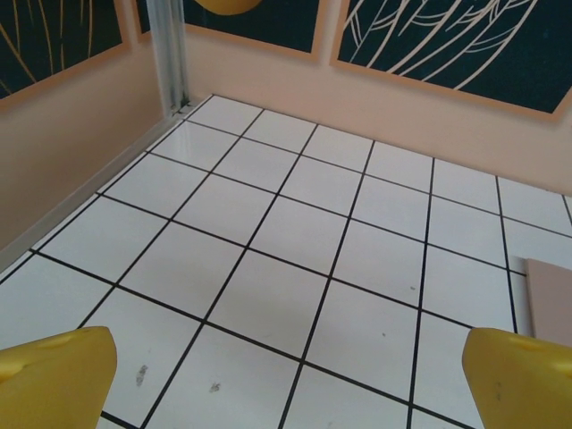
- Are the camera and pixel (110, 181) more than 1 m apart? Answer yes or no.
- No.
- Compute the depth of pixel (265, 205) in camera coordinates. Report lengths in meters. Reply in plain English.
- Relative to the camera, pixel (265, 205) sits at a depth of 0.457 m.
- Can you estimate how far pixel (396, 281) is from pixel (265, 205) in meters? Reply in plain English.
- Measured in 3D, the distance from pixel (265, 205) to pixel (396, 281) is 0.184 m.
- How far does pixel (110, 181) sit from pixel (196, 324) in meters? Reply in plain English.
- As the crow flies, pixel (196, 324) to pixel (110, 181) is 0.238 m.
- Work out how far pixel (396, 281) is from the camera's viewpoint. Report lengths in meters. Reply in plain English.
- Measured from the camera, pixel (396, 281) is 0.393 m away.
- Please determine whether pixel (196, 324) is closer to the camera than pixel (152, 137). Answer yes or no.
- Yes.
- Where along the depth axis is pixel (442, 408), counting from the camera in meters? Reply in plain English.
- Along the camera's viewing axis, pixel (442, 408) is 0.302 m out.
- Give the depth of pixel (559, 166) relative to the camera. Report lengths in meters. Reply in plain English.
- As far as I can tell, pixel (559, 166) is 0.522 m from the camera.
